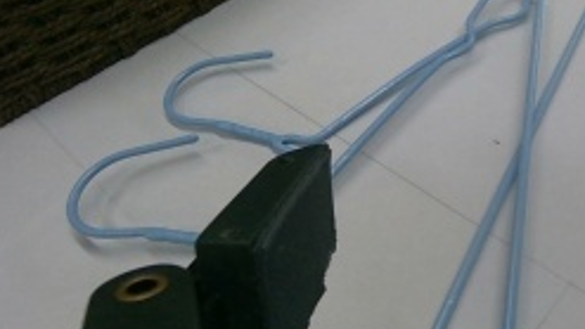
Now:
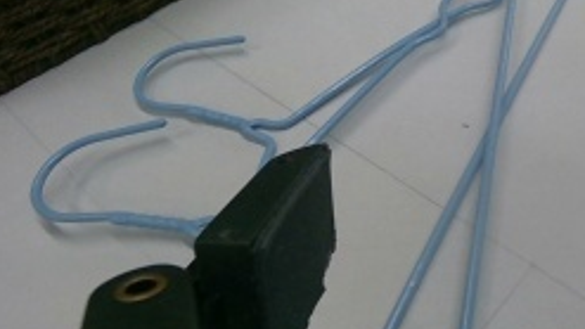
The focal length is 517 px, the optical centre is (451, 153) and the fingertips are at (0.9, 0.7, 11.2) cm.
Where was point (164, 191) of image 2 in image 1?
[197, 207]
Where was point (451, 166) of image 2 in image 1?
[483, 183]
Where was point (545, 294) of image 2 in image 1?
[584, 313]
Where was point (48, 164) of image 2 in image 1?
[82, 180]
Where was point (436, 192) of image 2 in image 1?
[471, 210]
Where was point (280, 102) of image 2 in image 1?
[310, 118]
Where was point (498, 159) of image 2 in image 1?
[531, 176]
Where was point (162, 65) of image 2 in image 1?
[191, 79]
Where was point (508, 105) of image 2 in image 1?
[538, 121]
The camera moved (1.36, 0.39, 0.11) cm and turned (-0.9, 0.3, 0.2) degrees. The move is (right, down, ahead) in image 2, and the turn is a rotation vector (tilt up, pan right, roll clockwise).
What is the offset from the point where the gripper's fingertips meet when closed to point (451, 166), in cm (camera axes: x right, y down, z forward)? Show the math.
Same point in image 1: (483, 183)
Lens distortion: small
With the camera's turn undone = (483, 183) rotated by (0.9, -0.3, -0.2) degrees = (480, 175)
Parallax in x = 480 - 451 = 29 px
Pixels from centre = 480 - 451 = 29 px
Depth = (focal length × move right - pixels from centre × move ahead) / parallax = (517 × 1.36 - 29 × 0.11) / 29 = (703.12 - 3.19) / 29 = 699.93 / 29 = 24.1 cm
Right of the camera = (x - centre x) × depth / focal length = (451 - 451) × 24.1 / 517 = 0.0 cm
Down from the camera = (y - centre y) × depth / focal length = (166 - 153) × 24.1 / 517 = 0.6 cm
From the fingertips = (right, down, depth) - fingertips = (0.0, 0.6, 24.1) - (0.9, 0.7, 11.2) = (-0.9, -0.1, 12.9) cm
Between the fingers? no
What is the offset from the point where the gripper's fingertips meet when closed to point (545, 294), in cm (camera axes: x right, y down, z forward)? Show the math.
Same point in image 1: (584, 313)
Lens distortion: small
With the camera's turn undone = (584, 313) rotated by (0.9, -0.3, -0.2) degrees = (581, 303)
Parallax in x = 581 - 545 = 36 px
Pixels from centre = 581 - 451 = 130 px
Depth = (focal length × move right - pixels from centre × move ahead) / parallax = (517 × 1.36 - 130 × 0.11) / 36 = (703.12 - 14.3) / 36 = 688.82 / 36 = 19.1 cm
Right of the camera = (x - centre x) × depth / focal length = (545 - 451) × 19.1 / 517 = 3.5 cm
Down from the camera = (y - centre y) × depth / focal length = (294 - 153) × 19.1 / 517 = 5.2 cm
From the fingertips = (right, down, depth) - fingertips = (3.5, 5.2, 19.1) - (0.9, 0.7, 11.2) = (2.6, 4.5, 7.9) cm
Between the fingers? no
